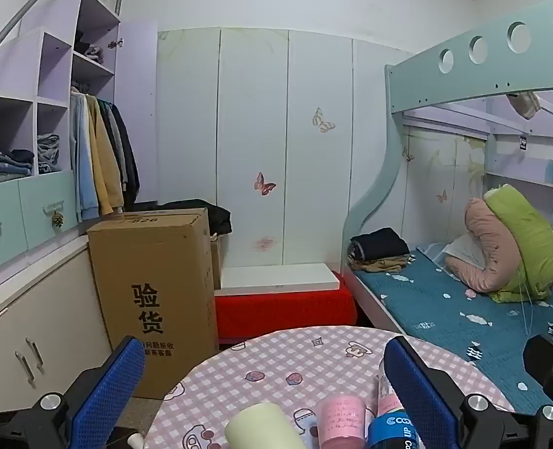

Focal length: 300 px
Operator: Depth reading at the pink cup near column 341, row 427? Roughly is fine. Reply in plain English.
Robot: The pink cup near column 341, row 427 lies at roughly 0.3 m from the camera.
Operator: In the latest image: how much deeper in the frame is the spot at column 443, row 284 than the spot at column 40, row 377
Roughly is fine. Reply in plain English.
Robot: Along the optical axis, the spot at column 443, row 284 is offset behind the spot at column 40, row 377 by 0.9 m.
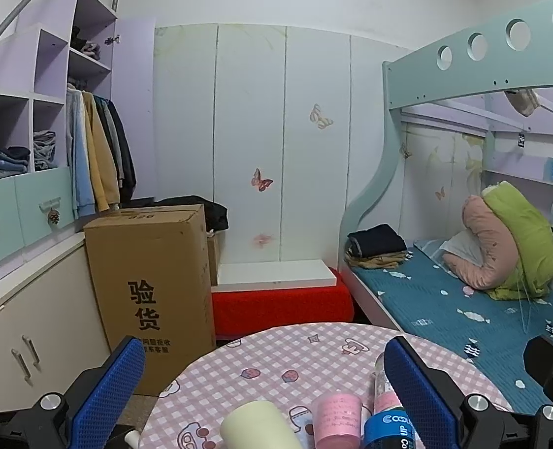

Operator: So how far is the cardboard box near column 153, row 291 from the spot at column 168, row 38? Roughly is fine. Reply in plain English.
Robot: Between the cardboard box near column 153, row 291 and the spot at column 168, row 38, the distance is 1.4 m.
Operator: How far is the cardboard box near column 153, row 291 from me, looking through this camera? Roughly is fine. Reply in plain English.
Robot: From the lens, the cardboard box near column 153, row 291 is about 1.1 m away.
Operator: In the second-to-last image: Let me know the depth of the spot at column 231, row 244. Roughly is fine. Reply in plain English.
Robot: The spot at column 231, row 244 lies at roughly 1.8 m from the camera.
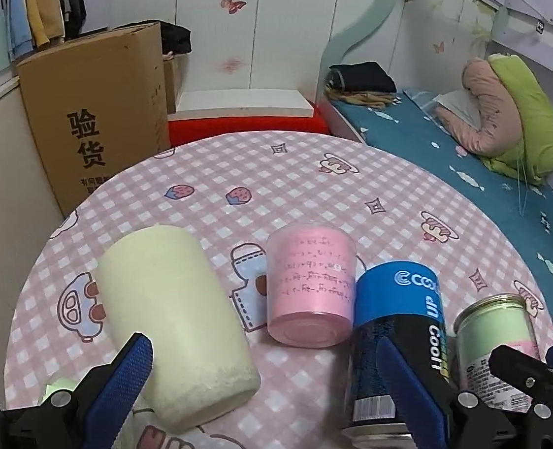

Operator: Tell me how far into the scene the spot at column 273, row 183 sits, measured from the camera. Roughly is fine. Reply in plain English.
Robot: The camera sees the spot at column 273, row 183 at a depth of 0.3 m.
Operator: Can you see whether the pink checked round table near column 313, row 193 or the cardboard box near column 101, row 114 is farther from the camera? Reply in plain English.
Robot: For the pink checked round table near column 313, row 193 versus the cardboard box near column 101, row 114, the deeper object is the cardboard box.
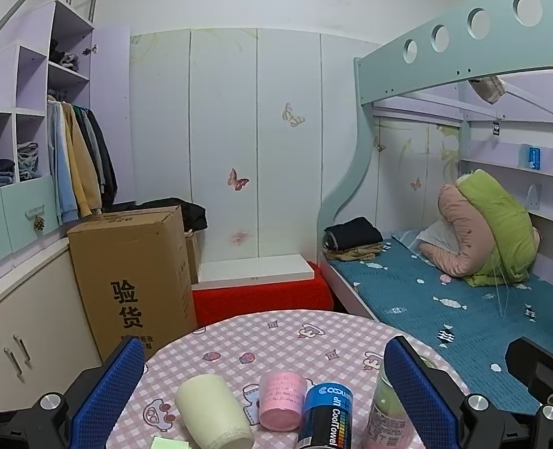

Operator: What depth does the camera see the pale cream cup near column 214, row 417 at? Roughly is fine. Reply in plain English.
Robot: The estimated depth of the pale cream cup near column 214, row 417 from the camera is 0.3 m.
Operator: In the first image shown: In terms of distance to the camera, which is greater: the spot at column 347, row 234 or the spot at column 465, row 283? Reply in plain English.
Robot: Between the spot at column 347, row 234 and the spot at column 465, row 283, the object deeper in the scene is the spot at column 347, row 234.
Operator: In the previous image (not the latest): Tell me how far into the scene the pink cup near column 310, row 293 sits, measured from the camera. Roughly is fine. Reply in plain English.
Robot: The camera is separated from the pink cup near column 310, row 293 by 0.2 m.
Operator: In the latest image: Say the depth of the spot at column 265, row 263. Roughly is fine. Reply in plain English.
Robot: In camera coordinates, the spot at column 265, row 263 has a depth of 1.8 m.
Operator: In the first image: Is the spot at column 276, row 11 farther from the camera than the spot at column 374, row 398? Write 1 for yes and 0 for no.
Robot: 1
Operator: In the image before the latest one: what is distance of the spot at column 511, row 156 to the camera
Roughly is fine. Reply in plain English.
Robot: Seen from the camera, the spot at column 511, row 156 lies at a depth of 1.1 m.
